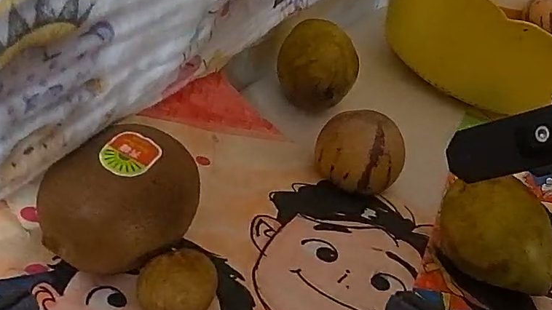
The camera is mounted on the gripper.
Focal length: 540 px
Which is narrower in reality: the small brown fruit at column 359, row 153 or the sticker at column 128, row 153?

sticker

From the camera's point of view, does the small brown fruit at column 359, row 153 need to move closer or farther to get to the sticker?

closer

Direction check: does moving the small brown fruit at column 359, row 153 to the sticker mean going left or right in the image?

left

